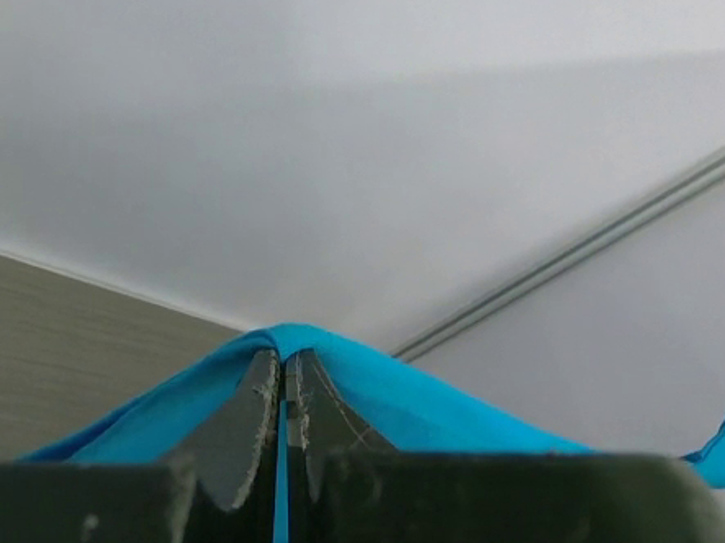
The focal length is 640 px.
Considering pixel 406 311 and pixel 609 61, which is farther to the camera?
pixel 406 311

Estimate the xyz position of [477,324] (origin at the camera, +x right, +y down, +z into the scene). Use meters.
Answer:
(0.194, 0.091, 1.129)

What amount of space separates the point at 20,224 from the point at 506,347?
753 millimetres

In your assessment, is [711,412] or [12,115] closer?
[12,115]

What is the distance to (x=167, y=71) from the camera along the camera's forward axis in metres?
0.608

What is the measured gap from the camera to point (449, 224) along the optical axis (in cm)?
92.8

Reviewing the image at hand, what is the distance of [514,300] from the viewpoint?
109.3cm

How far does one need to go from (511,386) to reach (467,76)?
0.538 metres

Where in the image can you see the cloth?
[465,414]

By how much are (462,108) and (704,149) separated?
39.9 centimetres

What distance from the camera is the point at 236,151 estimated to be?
0.715m

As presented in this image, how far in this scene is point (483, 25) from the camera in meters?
0.662

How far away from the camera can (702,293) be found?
913 millimetres

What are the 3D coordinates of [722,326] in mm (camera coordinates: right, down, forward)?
(471, 72, 886)

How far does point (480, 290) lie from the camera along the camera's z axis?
3.601 feet

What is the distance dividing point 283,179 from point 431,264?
0.317 metres

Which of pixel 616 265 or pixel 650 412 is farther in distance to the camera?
pixel 616 265

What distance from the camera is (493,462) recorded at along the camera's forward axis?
35 millimetres
